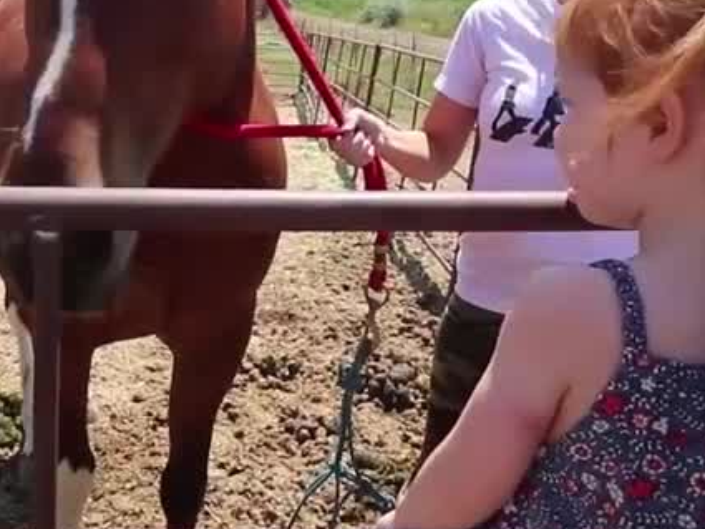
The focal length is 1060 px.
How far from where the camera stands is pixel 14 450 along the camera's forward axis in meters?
4.36

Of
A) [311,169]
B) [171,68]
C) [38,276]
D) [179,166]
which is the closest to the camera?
[38,276]

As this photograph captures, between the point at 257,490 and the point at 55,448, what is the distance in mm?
2659

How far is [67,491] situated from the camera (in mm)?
3083

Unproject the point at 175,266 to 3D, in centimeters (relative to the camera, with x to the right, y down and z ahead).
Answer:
(-47, 0, 275)

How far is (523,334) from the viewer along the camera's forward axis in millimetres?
964

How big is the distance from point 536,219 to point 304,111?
44.3ft

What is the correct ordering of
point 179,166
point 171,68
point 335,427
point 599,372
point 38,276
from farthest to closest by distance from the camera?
point 335,427 > point 179,166 > point 171,68 > point 38,276 > point 599,372

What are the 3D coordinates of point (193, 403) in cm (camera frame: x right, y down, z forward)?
(-47, 40, 308)

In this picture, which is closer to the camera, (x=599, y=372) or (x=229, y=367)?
(x=599, y=372)

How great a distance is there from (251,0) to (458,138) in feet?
2.07

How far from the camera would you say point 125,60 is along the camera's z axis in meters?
2.09

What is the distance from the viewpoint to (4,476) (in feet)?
13.6

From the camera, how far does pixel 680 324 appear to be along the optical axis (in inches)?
37.3

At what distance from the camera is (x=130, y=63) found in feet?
6.90

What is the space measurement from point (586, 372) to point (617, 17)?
0.30 meters

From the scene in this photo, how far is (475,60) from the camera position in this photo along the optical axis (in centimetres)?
262

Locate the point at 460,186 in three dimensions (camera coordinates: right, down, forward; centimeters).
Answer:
(102, -79, 1072)

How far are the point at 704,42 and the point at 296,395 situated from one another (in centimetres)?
434

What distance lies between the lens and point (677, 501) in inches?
38.3

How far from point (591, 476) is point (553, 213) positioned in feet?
2.33

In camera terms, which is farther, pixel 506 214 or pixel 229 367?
pixel 229 367

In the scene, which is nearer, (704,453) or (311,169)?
(704,453)
